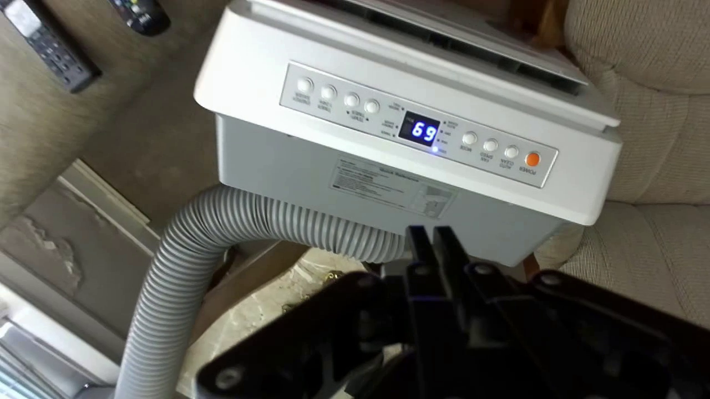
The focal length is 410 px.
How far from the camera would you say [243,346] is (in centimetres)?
9.4

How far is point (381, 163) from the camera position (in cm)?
49.3

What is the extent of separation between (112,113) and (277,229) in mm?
326

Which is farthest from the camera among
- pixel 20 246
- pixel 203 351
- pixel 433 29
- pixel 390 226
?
pixel 20 246

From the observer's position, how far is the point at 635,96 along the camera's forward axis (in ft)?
2.733

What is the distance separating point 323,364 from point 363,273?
3.0 cm

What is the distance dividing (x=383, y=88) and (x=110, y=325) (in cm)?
161.8

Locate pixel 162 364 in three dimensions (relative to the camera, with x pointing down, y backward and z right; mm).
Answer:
(349, -873, -417)

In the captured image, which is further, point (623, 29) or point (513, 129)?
point (623, 29)

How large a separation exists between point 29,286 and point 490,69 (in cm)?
164.5

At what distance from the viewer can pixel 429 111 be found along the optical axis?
1.442ft

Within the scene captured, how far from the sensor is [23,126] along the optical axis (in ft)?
2.045

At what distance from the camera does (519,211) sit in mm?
505

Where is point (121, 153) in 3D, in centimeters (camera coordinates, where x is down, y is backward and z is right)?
(-18.4, -152.5, -88.2)

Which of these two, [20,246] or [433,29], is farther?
[20,246]

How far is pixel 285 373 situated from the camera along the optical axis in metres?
0.087

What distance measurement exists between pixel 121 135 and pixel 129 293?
0.638 meters

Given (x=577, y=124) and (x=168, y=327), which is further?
(x=168, y=327)

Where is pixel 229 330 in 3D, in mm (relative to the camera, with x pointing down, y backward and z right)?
(309, -982, -307)

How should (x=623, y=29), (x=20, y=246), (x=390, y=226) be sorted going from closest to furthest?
(x=390, y=226)
(x=623, y=29)
(x=20, y=246)

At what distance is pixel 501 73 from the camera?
46.2 centimetres

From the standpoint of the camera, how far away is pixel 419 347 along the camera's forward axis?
0.285 feet

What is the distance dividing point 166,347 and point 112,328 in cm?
92.4
